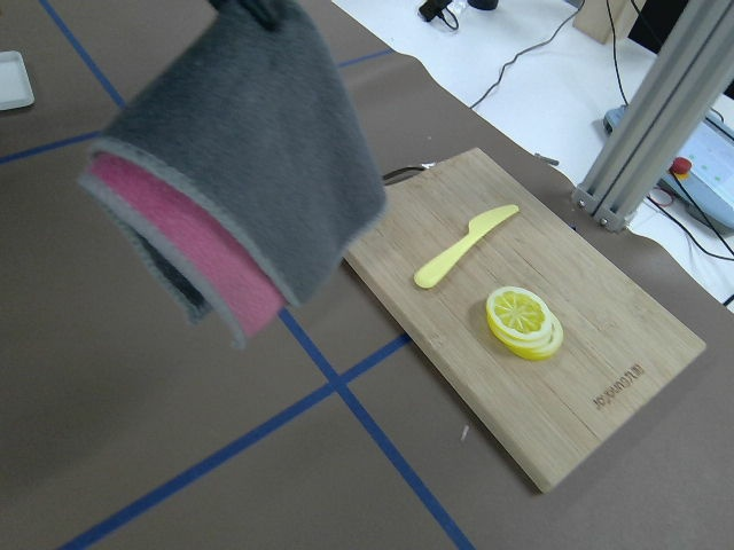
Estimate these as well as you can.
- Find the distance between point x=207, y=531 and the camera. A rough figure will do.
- Roughly 360 mm.
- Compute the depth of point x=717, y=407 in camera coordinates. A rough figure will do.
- About 483 mm.
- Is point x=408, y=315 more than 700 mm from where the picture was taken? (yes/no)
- no
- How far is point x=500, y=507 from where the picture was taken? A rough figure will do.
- Close to 400 mm.
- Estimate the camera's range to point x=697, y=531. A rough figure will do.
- Point x=697, y=531 sits about 409 mm away.
